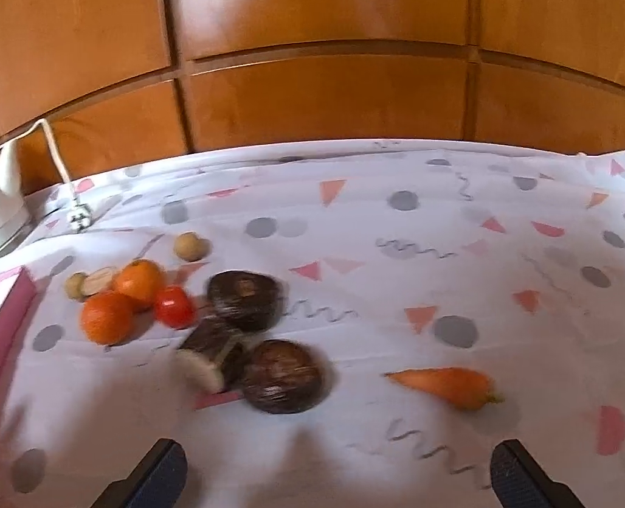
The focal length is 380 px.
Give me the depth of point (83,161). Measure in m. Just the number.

0.506

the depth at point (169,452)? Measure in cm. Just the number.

8.9

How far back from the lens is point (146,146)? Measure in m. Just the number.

0.502

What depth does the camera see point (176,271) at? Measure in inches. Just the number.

12.0

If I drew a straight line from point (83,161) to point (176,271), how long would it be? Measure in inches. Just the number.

14.3

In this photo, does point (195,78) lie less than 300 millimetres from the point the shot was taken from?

No.

